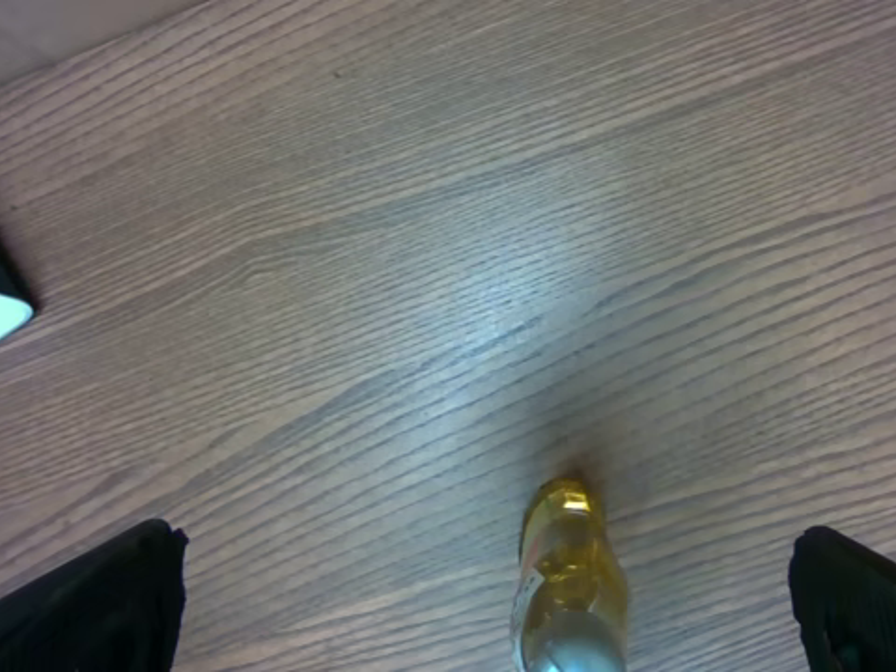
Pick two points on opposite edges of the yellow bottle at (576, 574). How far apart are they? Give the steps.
Actual size ~ 3.7 cm
Edge pixels: (521, 574), (622, 574)
Apparent size = 622 - 521 = 101 px
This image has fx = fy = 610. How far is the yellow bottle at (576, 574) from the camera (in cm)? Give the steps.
Distance = focal length * actual size / apparent size = 610 * 3.7 / 101 = 22.3 cm
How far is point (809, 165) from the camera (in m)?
0.339
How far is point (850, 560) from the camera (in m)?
0.081
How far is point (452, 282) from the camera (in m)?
0.350
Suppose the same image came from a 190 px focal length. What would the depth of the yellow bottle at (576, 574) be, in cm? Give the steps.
Distance = focal length * actual size / apparent size = 190 * 3.7 / 101 = 7.0 cm
